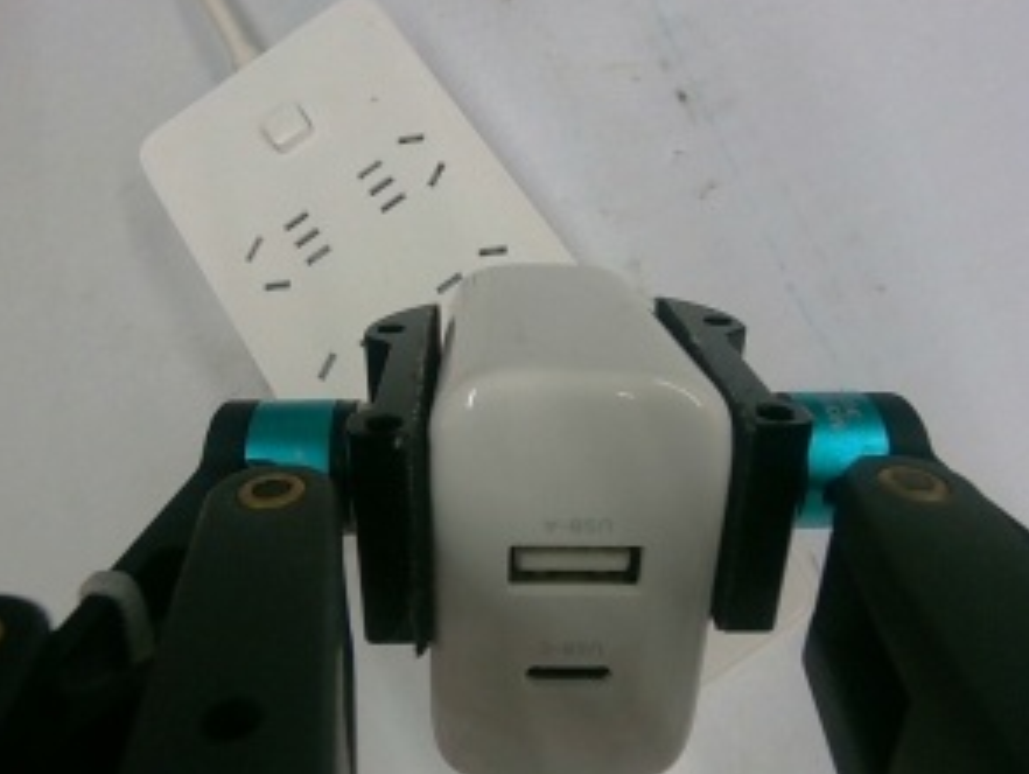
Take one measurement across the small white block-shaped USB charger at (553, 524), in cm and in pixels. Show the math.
True size ~ 3.2 cm
Endpoints: (435, 519), (718, 533)
Size in the image = sqrt((718 - 435)**2 + (533 - 519)**2) = 283 px
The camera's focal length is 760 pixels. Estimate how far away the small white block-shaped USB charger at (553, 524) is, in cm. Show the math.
Depth = focal length * true size / size in the image = 760 * 3.2 / 283 = 8.6 cm
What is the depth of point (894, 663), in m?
0.064
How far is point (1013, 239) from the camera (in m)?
0.210
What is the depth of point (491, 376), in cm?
8.0
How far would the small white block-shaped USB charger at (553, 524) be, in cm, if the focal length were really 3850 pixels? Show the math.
Depth = focal length * true size / size in the image = 3850 * 3.2 / 283 = 43.5 cm
